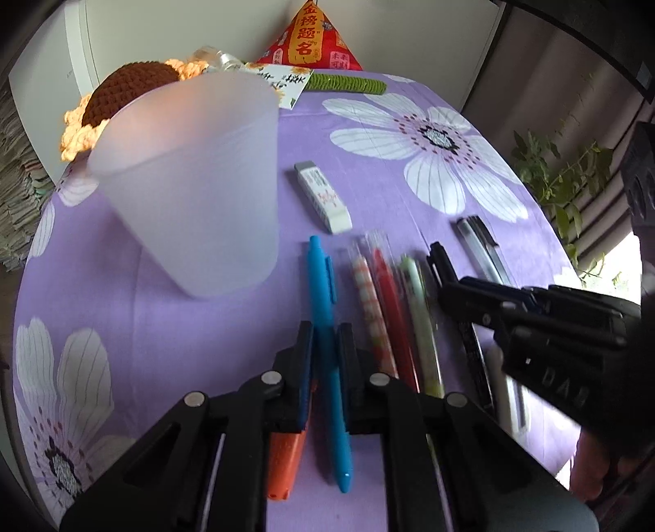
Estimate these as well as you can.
From the camera's view, which of right or left makes the statement 'the frosted plastic cup lies to the ___ of the white eraser' true? Format: JSON -> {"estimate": "left"}
Consider two claims. First: the white eraser is farther from the lens than the frosted plastic cup. Second: the frosted plastic cup is farther from the lens than the white eraser. Which one is wrong, the first claim or the second claim? Format: JSON -> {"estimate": "the second claim"}
Were the photo reflected across its horizontal midline, where would the frosted plastic cup end up, right or left? Format: JSON -> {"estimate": "left"}
Reading the picture upward from its lower edge, which comes last, the frosted plastic cup or the orange cutter? Format: JSON -> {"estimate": "the frosted plastic cup"}
Pulled directly away from the camera, would the white eraser lead the way ahead of the orange cutter? Format: JSON -> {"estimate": "yes"}
